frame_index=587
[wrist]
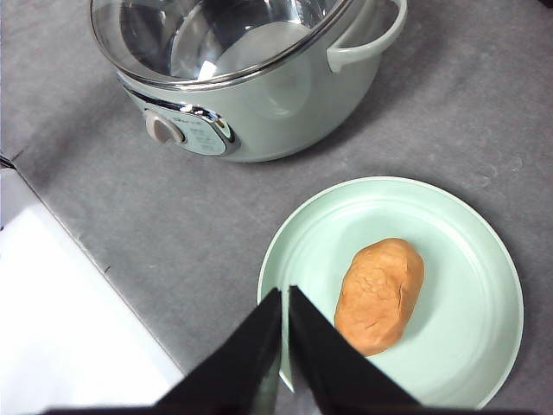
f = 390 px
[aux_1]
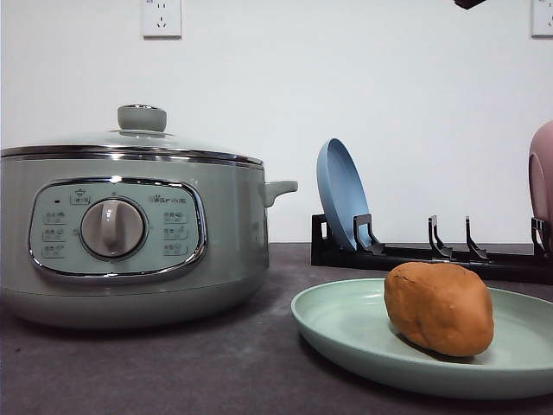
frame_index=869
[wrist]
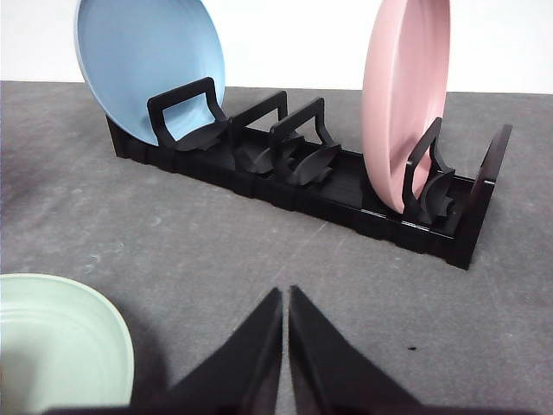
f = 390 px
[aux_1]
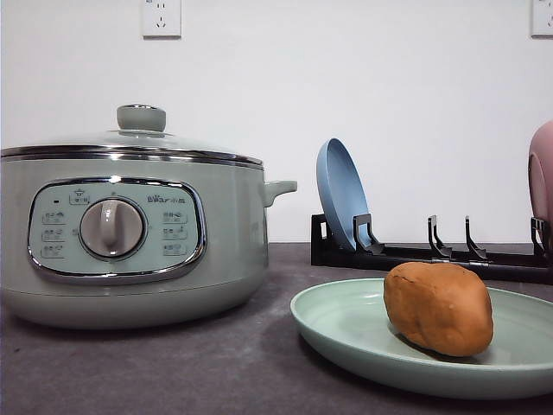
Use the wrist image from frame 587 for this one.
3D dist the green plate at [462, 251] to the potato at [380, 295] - 9.3 centimeters.
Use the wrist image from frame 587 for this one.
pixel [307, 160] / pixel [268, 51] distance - 13.2 centimeters.
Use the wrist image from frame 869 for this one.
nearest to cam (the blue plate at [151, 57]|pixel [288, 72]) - The blue plate at [151, 57].
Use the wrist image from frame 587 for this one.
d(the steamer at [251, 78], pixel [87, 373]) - 31.1 centimeters.
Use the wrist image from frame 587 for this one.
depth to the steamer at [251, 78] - 27.5 centimeters.
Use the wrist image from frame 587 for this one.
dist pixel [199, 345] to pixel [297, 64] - 25.3 centimeters.
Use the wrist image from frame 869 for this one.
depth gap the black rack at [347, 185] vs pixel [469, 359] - 17.0 centimeters.
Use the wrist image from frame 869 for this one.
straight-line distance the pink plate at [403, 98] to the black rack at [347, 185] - 10.0 centimeters.
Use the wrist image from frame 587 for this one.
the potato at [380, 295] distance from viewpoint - 27.6 centimeters.
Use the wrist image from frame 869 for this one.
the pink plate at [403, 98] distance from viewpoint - 36.2 centimeters.
